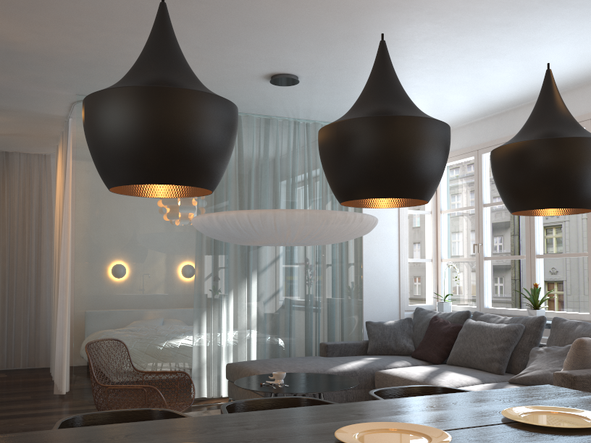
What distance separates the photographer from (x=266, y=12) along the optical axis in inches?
155

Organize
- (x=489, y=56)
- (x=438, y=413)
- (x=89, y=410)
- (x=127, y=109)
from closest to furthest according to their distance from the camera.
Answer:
(x=127, y=109) < (x=438, y=413) < (x=489, y=56) < (x=89, y=410)

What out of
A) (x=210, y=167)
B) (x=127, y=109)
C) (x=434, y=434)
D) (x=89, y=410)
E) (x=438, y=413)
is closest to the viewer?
(x=127, y=109)

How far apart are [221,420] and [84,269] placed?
369 centimetres

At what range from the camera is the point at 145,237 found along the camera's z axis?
5781 mm

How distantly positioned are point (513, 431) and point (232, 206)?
4.37 meters

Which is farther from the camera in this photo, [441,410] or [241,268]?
[241,268]

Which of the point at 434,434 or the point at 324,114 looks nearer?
the point at 434,434

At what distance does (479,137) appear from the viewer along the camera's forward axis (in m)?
6.53

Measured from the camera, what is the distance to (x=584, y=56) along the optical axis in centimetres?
473

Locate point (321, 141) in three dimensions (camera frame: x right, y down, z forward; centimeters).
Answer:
(8, -24, 197)

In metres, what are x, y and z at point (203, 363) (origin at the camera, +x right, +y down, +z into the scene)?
(-0.86, 1.32, 5.90)

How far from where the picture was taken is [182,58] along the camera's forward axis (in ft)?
5.66

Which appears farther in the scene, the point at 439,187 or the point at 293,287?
the point at 439,187

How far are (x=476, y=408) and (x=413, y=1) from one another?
2.42 meters

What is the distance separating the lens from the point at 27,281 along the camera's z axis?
802 centimetres

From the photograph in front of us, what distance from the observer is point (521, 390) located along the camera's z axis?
282 centimetres

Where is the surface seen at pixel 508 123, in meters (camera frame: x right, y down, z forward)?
(2.03, -0.93, 6.17)

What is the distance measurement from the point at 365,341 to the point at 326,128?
15.1 feet

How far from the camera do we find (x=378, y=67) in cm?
201

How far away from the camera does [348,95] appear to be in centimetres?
572

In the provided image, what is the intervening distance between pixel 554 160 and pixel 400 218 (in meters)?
4.80

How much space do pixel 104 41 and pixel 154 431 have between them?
313 centimetres
